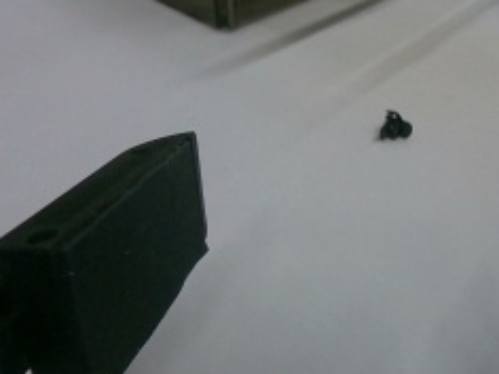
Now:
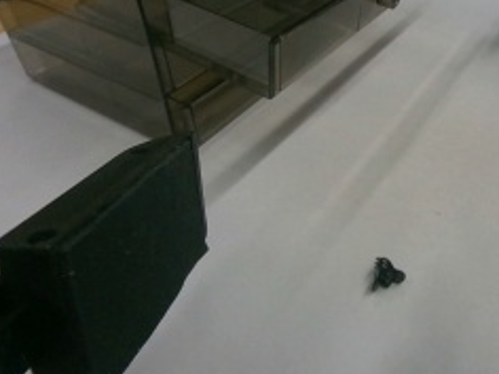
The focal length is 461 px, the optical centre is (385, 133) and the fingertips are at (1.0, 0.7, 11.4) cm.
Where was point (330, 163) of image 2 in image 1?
[355, 53]
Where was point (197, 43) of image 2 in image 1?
out of view
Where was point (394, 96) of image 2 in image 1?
[421, 18]
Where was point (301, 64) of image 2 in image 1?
out of view
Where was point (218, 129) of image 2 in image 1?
[256, 20]
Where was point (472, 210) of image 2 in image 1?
[484, 100]
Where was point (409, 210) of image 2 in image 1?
[423, 91]
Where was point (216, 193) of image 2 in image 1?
[247, 60]
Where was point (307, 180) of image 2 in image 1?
[332, 61]
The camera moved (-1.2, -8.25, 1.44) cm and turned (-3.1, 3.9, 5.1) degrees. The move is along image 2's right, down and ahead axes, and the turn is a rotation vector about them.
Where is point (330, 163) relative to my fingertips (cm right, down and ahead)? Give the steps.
In image 1: (355, 53)
Lens distortion: small
Corrected for the turn = (355, 53) rotated by (3.1, -3.9, -5.1) degrees = (315, 31)
Parallax in y = 31 - 163 = -132 px
Pixels from centre = 31 - 133 = -102 px
Depth = (focal length * move down - pixels from centre * move ahead) / parallax = (461 * (-8.25) - (-102) * 1.44) / (-132) = (-3803.25 - (-146.88)) / (-132) = -3656.37 / (-132) = 27.7 cm
Right of the camera = (x - centre x) * depth / focal length = (330 - 385) * 27.7 / 461 = -3.3 cm
Down from the camera = (y - centre y) * depth / focal length = (163 - 133) * 27.7 / 461 = 1.8 cm
From the fingertips = (right, down, depth) - fingertips = (-3.3, 1.8, 27.7) - (1.0, 0.7, 11.4) = (-4.3, 1.1, 16.3) cm
Between the fingers? no
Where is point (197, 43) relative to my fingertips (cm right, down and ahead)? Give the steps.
In image 1: out of view, so can't triangulate
Depth by eye: about 21.7 cm
Right of the camera = (x - centre x) * depth / focal length = (197 - 385) * 21.7 / 461 = -8.8 cm
Down from the camera = (y - centre y) * depth / focal length = (43 - 133) * 21.7 / 461 = -4.2 cm
From the fingertips = (right, down, depth) - fingertips = (-8.8, -4.2, 21.7) - (1.0, 0.7, 11.4) = (-9.8, -4.9, 10.3) cm
Between the fingers? no
